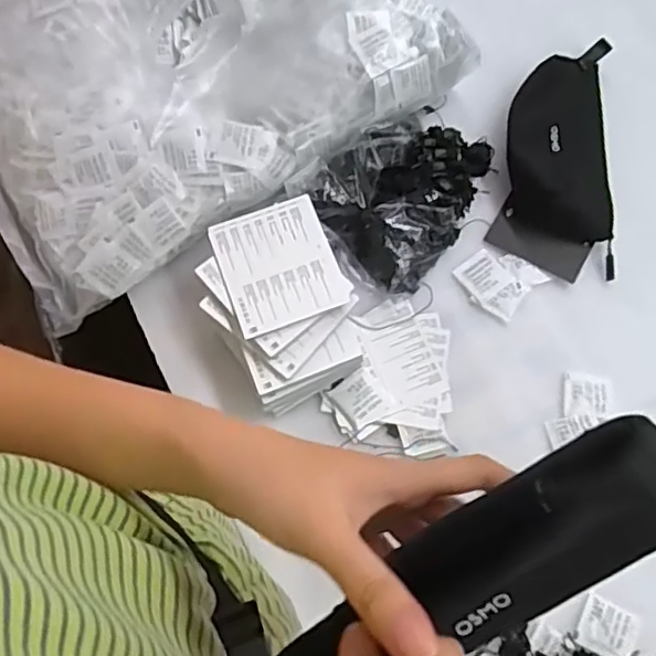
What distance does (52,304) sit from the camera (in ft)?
1.904

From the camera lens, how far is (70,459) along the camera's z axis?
0.299 meters

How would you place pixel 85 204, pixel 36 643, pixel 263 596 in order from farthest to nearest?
pixel 85 204, pixel 263 596, pixel 36 643

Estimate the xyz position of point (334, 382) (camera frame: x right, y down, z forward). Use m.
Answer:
(0.005, 0.047, 0.568)

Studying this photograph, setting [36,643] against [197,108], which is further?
[197,108]

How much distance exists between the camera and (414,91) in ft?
2.018

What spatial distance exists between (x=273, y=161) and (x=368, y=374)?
207mm

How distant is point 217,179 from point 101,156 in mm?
99

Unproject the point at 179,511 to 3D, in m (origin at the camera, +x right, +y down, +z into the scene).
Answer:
(-0.091, 0.113, 0.406)

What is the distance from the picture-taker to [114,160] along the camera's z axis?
55.4cm

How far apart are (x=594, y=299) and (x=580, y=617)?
268 millimetres

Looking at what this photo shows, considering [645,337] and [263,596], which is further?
[645,337]

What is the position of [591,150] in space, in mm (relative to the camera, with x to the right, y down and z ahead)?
(250, -168, 619)

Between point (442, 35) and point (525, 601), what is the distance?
1.686ft

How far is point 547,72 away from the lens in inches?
25.30

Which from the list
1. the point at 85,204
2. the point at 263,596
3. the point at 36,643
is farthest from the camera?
the point at 85,204

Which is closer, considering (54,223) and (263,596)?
(263,596)

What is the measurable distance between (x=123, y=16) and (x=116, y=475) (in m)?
0.477

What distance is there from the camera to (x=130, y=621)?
0.858ft

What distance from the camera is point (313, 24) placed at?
0.609m

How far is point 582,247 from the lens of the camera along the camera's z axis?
610 mm

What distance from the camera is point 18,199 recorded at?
0.585m

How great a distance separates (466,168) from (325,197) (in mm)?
137
